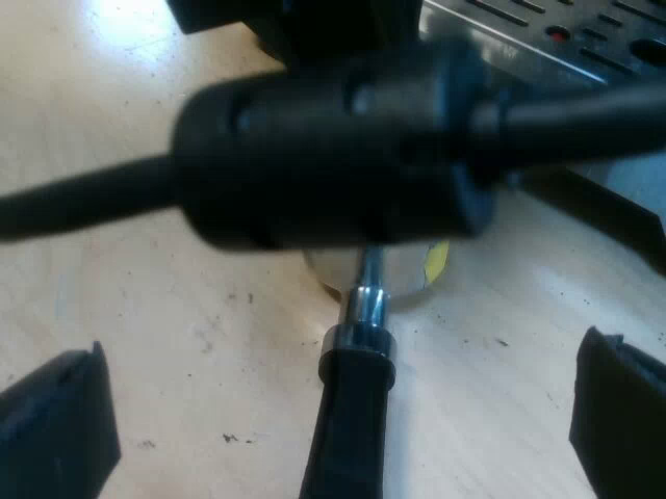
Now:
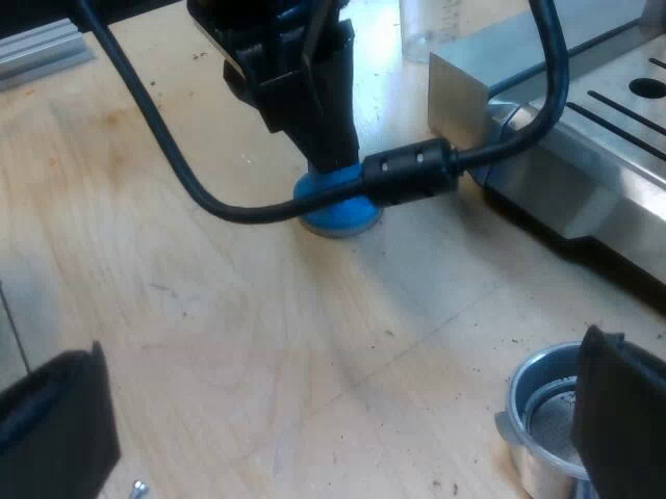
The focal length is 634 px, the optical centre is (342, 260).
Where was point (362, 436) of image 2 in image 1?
[152, 269]
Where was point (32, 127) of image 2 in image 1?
out of view
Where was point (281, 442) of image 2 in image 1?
[62, 287]
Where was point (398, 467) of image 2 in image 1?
[192, 290]
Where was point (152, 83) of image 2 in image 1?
out of view
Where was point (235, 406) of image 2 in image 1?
[4, 263]
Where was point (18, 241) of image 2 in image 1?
out of view
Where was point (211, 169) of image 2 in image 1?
out of view
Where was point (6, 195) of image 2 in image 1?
out of view
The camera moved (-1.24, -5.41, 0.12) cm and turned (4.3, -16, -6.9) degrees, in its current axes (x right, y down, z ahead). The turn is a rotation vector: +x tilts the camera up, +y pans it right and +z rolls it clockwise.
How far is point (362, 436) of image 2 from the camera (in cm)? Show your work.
In image 1: (152, 269)
Lens distortion: small
Corrected for the turn = (152, 269) rotated by (-4.3, 16, 6.9) degrees = (331, 304)
Parallax in y = 304 - 436 = -132 px
Pixels from centre = 304 - 260 = 44 px
Depth = (focal length × move down - pixels from centre × move ahead) / parallax = (634 × (-5.41) - 44 × 0.12) / (-132) = (-3429.94 - 5.28) / (-132) = -3435.22 / (-132) = 26.0 cm
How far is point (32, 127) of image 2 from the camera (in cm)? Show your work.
In image 1: out of view, so can't triangulate
Depth by eye ≈ 44.6 cm
